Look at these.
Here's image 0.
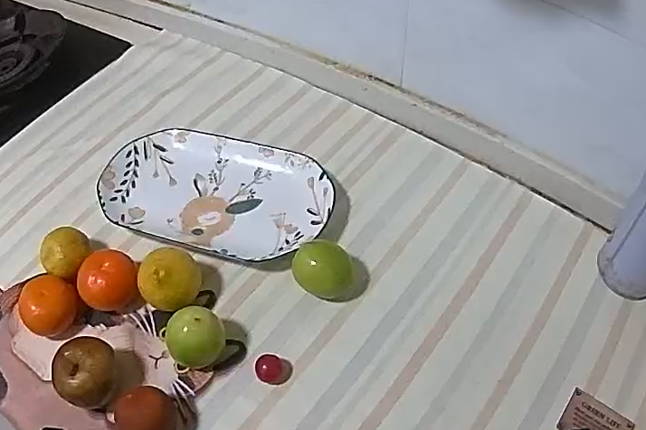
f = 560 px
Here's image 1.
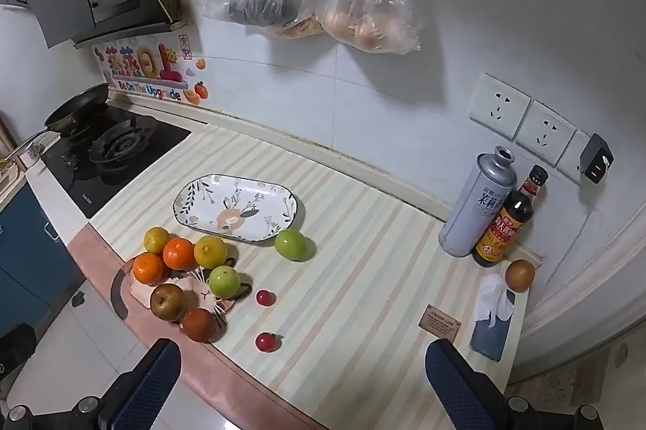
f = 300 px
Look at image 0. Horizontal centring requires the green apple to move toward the right.
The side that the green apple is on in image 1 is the left.
